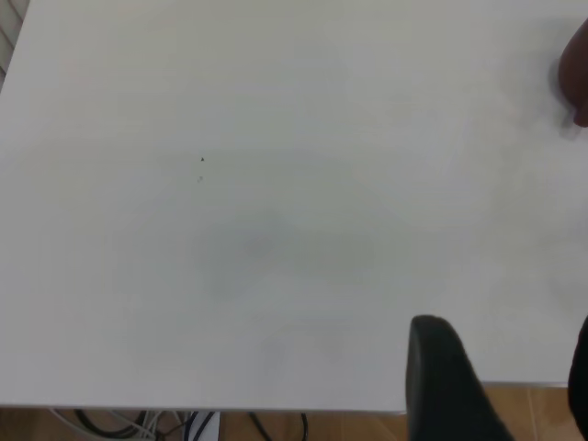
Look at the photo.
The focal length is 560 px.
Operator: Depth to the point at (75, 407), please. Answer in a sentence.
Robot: The camera sees the point at (75, 407) at a depth of 46.3 centimetres.
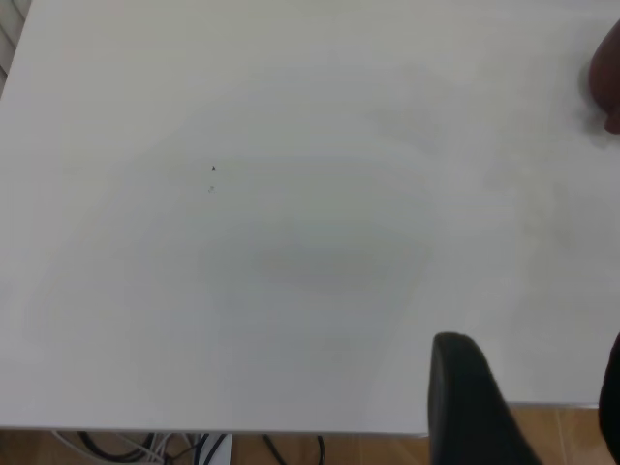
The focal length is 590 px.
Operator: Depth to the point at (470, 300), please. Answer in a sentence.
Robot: The camera sees the point at (470, 300) at a depth of 50.3 centimetres.
